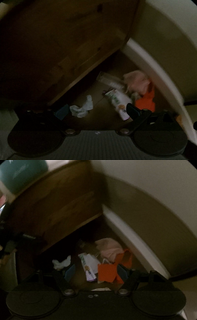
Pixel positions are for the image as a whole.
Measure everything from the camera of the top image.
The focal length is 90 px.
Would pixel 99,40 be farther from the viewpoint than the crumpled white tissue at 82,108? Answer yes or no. no
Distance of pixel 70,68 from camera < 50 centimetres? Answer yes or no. yes
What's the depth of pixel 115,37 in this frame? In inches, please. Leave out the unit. 11.8
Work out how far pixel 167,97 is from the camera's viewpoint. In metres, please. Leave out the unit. 0.448
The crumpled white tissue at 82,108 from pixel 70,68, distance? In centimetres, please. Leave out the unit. 23.8
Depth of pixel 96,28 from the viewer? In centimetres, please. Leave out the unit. 18.9
